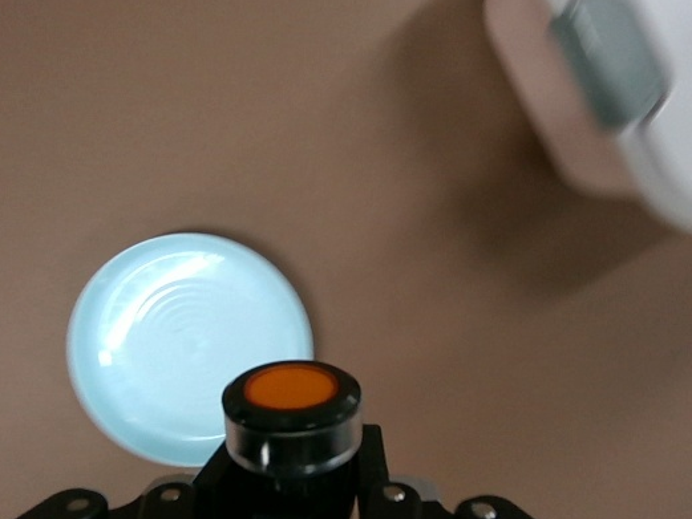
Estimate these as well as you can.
For this image, determine the depth of the orange switch at <292, 410>. (in m) Answer in JSON.
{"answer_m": 0.116}
For this image, determine the depth of the point at <105, 372>. (in m) Answer in JSON.
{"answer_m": 0.398}
For this image, determine the depth of the point at <371, 494>. (in m) Answer in JSON.
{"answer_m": 0.117}
For this image, determine the depth of the point at <39, 93>. (in m) Answer in JSON.
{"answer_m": 0.380}
For this image, determine the depth of the point at <674, 386>. (in m) Answer in JSON.
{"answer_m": 0.437}
For this image, determine the depth of the point at <688, 77>. (in m) Answer in JSON.
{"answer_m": 0.255}
